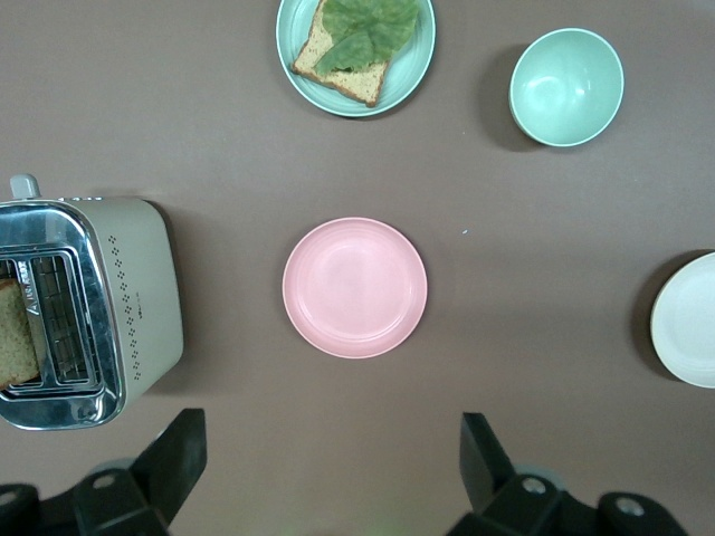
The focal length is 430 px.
Q: I'd like the distance from the camera to point (325,518).
A: The range from the camera to point (325,518) is 68 centimetres.
Q: What's the length of the vector from point (501,271) to the pale pink plate near (354,286)?
A: Between point (501,271) and the pale pink plate near (354,286), the distance is 21 centimetres.
Q: What's the distance between point (66,188) and point (122,199)?
A: The actual distance between point (66,188) and point (122,199) is close to 12 centimetres.
Q: How far back from the lens is point (240,127)?
A: Measured from the camera, point (240,127) is 58 centimetres away.
Q: What's the length of the vector from point (142,190) to point (421,477)?
A: The direct distance between point (142,190) and point (421,477) works out to 59 centimetres.
Q: From point (325,518), how far is point (240,127)?
A: The real-world distance between point (325,518) and point (240,127) is approximately 60 centimetres.
Q: What's the range from the camera to point (421,477)?
A: From where the picture was taken, point (421,477) is about 67 centimetres away.
